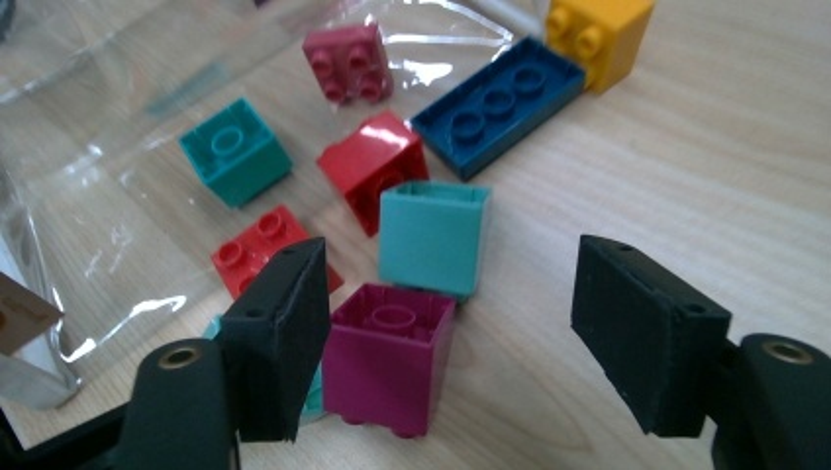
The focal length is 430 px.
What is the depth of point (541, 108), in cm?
16.1
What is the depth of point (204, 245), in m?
0.173
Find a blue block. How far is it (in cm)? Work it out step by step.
Location: (487, 114)
Endpoints: (436, 151), (562, 57)
Size in the image = sqrt((562 - 436)^2 + (151 - 57)^2) = 157 px
Physical size: about 6.4 cm
Distance from the camera = focal length * physical size / size in the image = 430 * 6.4 / 157 = 17.5 cm
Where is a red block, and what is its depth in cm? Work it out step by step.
Location: (373, 161)
Endpoints: (344, 195), (421, 141)
Size in the image = sqrt((421 - 344)^2 + (195 - 141)^2) = 94 px
Physical size: about 3.1 cm
Distance from the camera = focal length * physical size / size in the image = 430 * 3.1 / 94 = 14.2 cm
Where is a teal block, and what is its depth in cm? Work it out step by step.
Location: (434, 212)
Endpoints: (381, 231), (480, 243)
Size in the image = sqrt((480 - 381)^2 + (243 - 231)^2) = 100 px
Physical size: about 3.1 cm
Distance from the camera = focal length * physical size / size in the image = 430 * 3.1 / 100 = 13.3 cm
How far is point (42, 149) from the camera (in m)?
0.218
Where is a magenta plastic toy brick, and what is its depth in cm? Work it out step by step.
Location: (389, 345)
Endpoints: (371, 421), (400, 289)
Size in the image = sqrt((400 - 371)^2 + (421 - 289)^2) = 135 px
Physical size: about 3.9 cm
Distance from the camera = focal length * physical size / size in the image = 430 * 3.9 / 135 = 12.4 cm
